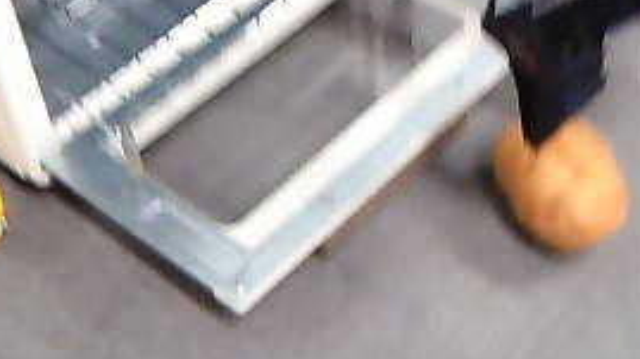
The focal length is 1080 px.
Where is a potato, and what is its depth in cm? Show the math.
Pixel: (560, 184)
Opposite edges: (506, 208), (615, 153)
Span in pixels = √((615 - 506)² + (208 - 153)²) = 122 px
True span ≈ 6.9 cm
Depth = focal length · true span / span in pixels = 1080 · 6.9 / 122 = 61.1 cm
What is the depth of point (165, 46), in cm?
66.6
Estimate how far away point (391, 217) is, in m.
0.646
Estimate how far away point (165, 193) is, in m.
0.600
